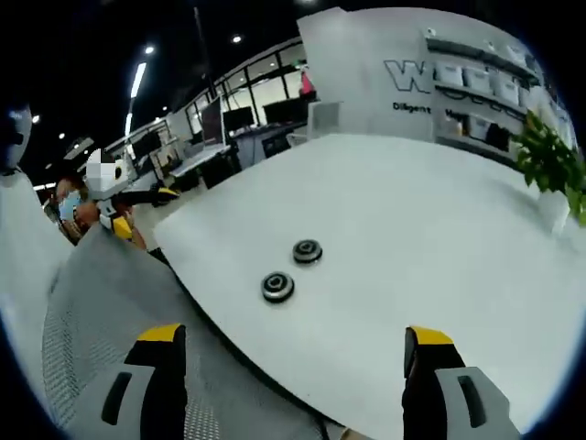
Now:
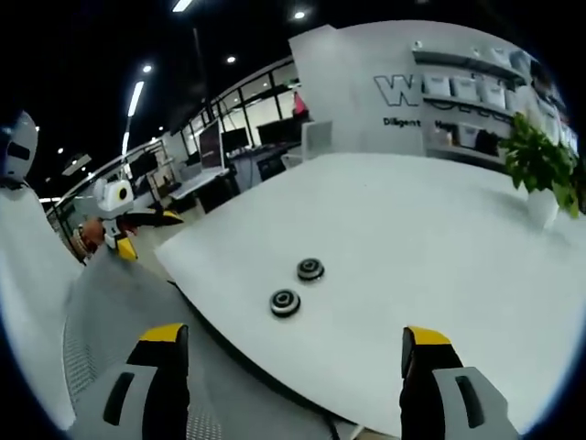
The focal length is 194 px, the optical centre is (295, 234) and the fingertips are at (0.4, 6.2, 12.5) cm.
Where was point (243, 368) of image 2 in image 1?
[232, 358]
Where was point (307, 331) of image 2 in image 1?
[300, 319]
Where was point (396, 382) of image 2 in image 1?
[394, 382]
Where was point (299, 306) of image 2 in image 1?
[292, 291]
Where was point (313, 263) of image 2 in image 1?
[311, 245]
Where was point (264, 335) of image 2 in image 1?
[255, 322]
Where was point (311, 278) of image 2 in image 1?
[308, 260]
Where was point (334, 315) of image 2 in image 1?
[330, 303]
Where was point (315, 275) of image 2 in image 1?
[312, 258]
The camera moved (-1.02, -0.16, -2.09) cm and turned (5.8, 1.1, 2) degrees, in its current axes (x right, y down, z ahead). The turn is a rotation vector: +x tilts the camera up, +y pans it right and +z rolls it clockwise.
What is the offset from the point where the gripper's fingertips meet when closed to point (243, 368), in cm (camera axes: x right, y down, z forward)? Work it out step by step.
In image 1: (232, 358)
Lens distortion: too large to triangulate
Depth ≈ 19.6 cm
Right of the camera ≈ -6.6 cm
Down from the camera ≈ 17.0 cm
From the fingertips = (right, down, depth) - fingertips = (-6.6, 17.0, 19.6) - (0.4, 6.2, 12.5) = (-7.0, 10.8, 7.1) cm
Between the fingers? no
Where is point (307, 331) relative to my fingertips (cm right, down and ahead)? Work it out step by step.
In image 1: (300, 319)
Lens distortion: too large to triangulate
Depth ≈ 22.8 cm
Right of the camera ≈ 1.5 cm
Down from the camera ≈ 12.5 cm
From the fingertips = (right, down, depth) - fingertips = (1.5, 12.5, 22.8) - (0.4, 6.2, 12.5) = (1.1, 6.3, 10.3) cm
Between the fingers? no
